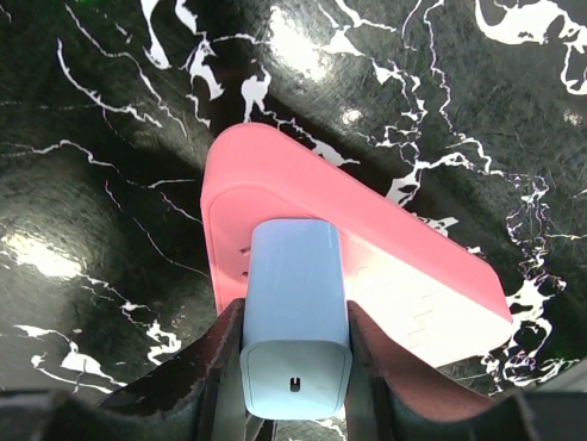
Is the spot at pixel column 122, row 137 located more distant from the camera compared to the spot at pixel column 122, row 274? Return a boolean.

false

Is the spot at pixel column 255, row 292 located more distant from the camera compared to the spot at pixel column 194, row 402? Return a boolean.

true

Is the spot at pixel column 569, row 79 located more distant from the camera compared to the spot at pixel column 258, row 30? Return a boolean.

true

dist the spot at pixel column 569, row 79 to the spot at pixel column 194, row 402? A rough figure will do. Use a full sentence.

The distance of the spot at pixel column 569, row 79 from the spot at pixel column 194, row 402 is about 19 centimetres.

